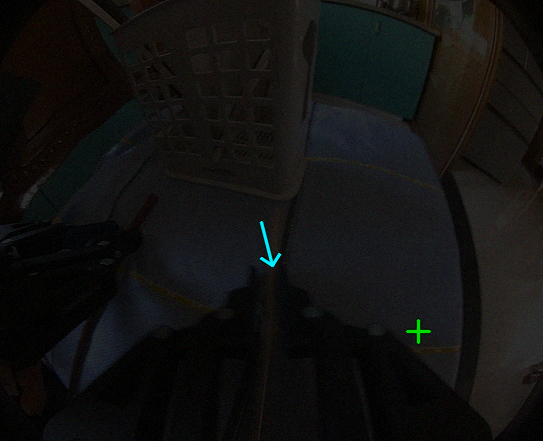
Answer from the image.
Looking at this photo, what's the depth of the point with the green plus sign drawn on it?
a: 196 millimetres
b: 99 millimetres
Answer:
b
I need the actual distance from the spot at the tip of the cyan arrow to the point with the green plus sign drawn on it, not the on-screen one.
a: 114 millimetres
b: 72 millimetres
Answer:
a
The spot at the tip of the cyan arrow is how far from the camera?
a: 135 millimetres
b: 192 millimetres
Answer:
a
